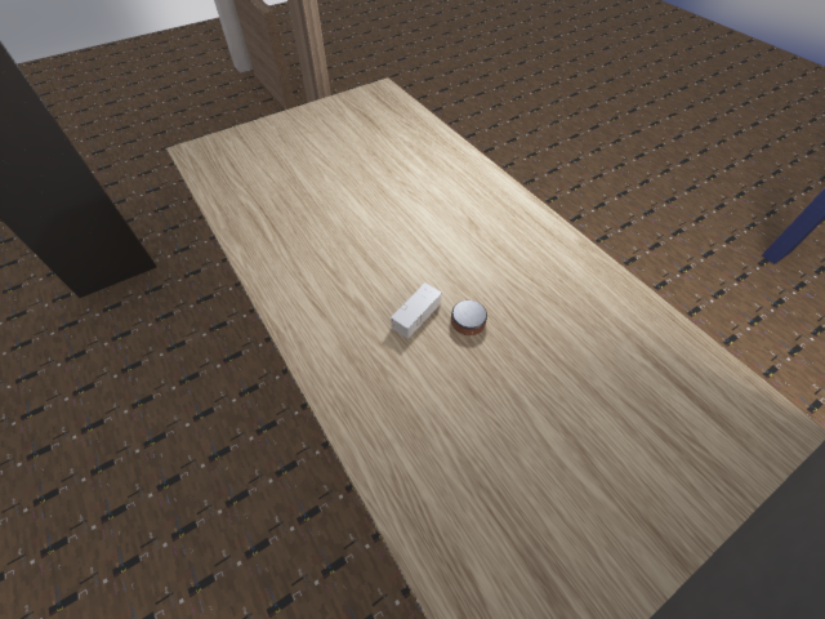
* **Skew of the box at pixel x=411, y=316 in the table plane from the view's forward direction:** 38°
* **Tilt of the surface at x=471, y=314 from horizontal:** 0°
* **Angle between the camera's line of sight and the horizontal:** 54°
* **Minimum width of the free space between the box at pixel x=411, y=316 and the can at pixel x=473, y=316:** 0.041 metres
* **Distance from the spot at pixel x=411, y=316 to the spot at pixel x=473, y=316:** 0.145 metres
